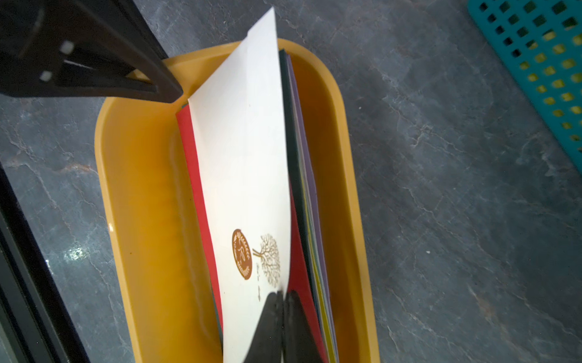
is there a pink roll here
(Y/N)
N.

Find any storage box. Give the pixel, then the depth in inches.
x=134, y=191, 6.3 inches

What's the z-distance of the spot at pixel x=425, y=20 from the camera?
It's 7.7 inches away.

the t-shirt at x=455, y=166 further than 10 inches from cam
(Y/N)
I can't tell, because I don't see any t-shirt.

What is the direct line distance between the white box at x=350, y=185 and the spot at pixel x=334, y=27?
This image doesn't seem to have a white box in it.

How far is it from the spot at pixel x=417, y=339 over to the spot at pixel x=46, y=296?
~15.3 inches

